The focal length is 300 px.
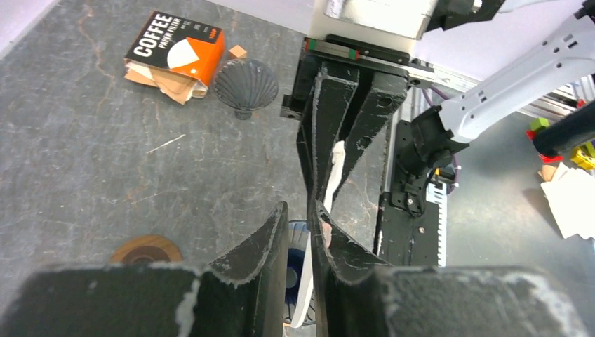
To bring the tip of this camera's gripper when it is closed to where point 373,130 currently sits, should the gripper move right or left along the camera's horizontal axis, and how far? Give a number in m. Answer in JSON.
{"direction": "right", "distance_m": 0.046}

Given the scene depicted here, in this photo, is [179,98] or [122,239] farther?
[179,98]

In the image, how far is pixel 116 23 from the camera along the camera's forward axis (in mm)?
601

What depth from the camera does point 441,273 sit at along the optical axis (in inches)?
1.30

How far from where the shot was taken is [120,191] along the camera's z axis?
467 millimetres

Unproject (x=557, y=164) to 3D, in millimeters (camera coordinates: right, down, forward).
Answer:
(589, -11, 693)

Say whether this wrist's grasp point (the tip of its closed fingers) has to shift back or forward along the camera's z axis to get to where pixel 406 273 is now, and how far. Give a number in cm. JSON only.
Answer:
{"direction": "back", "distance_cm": 11.6}

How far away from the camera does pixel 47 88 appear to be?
51.2 cm

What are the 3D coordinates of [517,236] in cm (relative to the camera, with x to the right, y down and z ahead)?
(42.3, 13.1, 59.1)

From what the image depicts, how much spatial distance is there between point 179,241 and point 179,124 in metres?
0.208

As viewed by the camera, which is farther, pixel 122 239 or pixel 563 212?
pixel 563 212

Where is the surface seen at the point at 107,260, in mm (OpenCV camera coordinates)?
(-275, 128, 424)

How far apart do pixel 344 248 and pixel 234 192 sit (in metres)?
0.439

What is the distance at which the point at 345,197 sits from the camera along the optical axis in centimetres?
54.8

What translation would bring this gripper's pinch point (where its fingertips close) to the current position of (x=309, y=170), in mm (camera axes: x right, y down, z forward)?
(8, -18, 80)

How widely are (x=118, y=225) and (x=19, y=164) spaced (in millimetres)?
179

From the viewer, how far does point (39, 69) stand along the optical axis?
0.524 meters

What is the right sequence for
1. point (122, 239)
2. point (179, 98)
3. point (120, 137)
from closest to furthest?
1. point (122, 239)
2. point (120, 137)
3. point (179, 98)

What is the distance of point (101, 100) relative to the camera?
524 mm

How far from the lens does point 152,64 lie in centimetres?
51.4

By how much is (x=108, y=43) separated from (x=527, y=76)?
2.280 feet

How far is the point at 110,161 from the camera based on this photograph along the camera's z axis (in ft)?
1.585

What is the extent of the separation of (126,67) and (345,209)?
0.458 meters

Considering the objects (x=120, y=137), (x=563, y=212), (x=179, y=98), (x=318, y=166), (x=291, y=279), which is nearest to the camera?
(x=318, y=166)

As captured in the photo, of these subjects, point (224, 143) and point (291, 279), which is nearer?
point (291, 279)

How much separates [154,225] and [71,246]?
11.0cm

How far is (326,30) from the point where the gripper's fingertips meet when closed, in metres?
0.097
